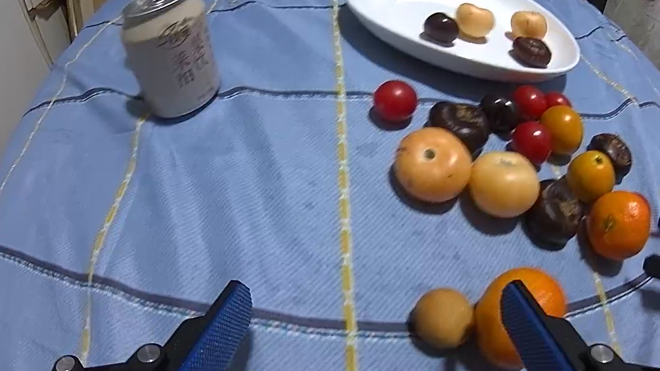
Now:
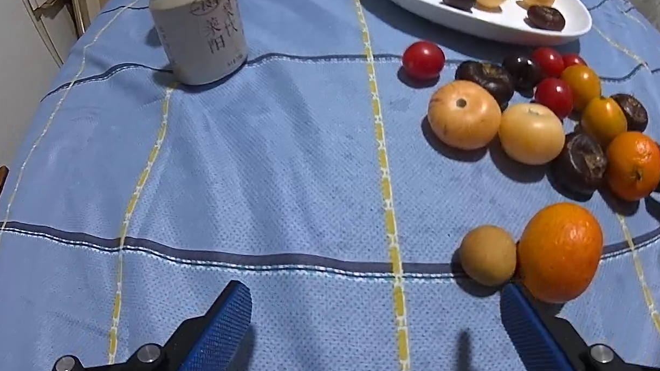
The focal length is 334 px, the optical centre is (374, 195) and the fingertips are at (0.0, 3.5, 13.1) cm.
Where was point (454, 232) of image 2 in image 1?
[412, 290]
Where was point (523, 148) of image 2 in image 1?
[493, 201]
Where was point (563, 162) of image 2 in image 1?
[538, 213]
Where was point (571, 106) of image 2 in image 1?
[550, 151]
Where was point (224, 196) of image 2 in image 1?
[185, 241]
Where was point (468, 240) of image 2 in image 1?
[423, 303]
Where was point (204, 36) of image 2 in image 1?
[172, 70]
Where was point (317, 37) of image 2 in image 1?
[291, 69]
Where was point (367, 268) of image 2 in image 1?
[320, 325]
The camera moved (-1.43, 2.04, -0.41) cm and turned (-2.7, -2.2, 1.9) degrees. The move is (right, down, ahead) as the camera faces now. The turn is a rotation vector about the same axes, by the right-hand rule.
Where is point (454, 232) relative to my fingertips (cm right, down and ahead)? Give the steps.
In image 1: (412, 290)
Lens distortion: small
With the camera's turn undone = (412, 290) rotated by (2.7, 2.2, -1.9) degrees = (427, 272)
Shift in y = 272 - 232 = 40 px
Pixels from centre = 272 - 195 = 77 px
Depth = (focal length · move down - pixels from centre · move ahead) / shift = (334 · 2.04 - 77 · (-0.41)) / 40 = (681.36 - (-31.57)) / 40 = 712.93 / 40 = 17.8 cm
Right of the camera = (x - centre x) · depth / focal length = (454 - 374) · 17.8 / 334 = 4.3 cm
Down from the camera = (y - centre y) · depth / focal length = (232 - 195) · 17.8 / 334 = 2.0 cm
From the fingertips = (right, down, depth) - fingertips = (4.3, 2.0, 17.8) - (0.0, 3.5, 13.1) = (4.3, -1.5, 4.7) cm
Between the fingers? no
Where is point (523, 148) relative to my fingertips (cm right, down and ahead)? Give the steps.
In image 1: (493, 201)
Lens distortion: too large to triangulate
Depth ≈ 17.4 cm
Right of the camera ≈ 8.4 cm
Down from the camera ≈ -2.7 cm
From the fingertips = (right, down, depth) - fingertips = (8.4, -2.7, 17.4) - (0.0, 3.5, 13.1) = (8.4, -6.2, 4.3) cm
Between the fingers? no
